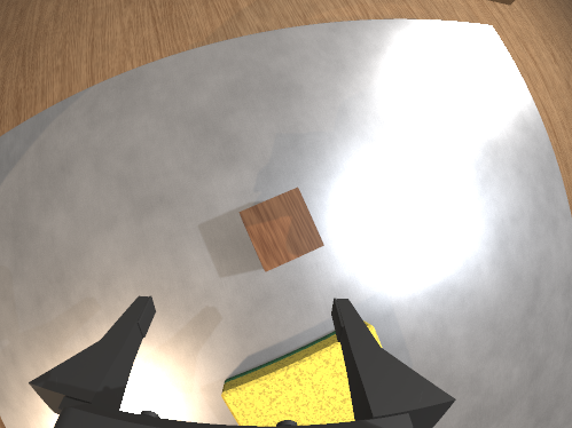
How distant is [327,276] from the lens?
0.695ft

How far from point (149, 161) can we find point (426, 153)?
228mm

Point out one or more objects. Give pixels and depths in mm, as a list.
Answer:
- sponge [295,387]: 175 mm
- cube [281,229]: 174 mm

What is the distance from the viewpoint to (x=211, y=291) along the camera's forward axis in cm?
20.2

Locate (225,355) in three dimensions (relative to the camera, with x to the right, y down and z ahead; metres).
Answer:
(-0.043, 0.103, 0.197)

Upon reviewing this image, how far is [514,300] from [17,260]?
0.470 meters

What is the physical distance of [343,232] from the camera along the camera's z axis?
0.217m

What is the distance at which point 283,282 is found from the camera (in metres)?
0.208

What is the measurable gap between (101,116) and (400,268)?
0.906ft

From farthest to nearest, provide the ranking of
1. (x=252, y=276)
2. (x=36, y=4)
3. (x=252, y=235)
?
(x=36, y=4)
(x=252, y=276)
(x=252, y=235)

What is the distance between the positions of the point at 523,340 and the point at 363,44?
0.342 m

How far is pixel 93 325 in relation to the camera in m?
0.187

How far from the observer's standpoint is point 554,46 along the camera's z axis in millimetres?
1218

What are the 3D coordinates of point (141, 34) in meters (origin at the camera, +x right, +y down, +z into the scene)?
(-0.538, -0.694, 0.899)

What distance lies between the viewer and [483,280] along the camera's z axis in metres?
0.226

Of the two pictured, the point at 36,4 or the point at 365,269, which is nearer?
the point at 365,269

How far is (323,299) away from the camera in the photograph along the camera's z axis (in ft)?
0.687

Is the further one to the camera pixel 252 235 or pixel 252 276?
pixel 252 276
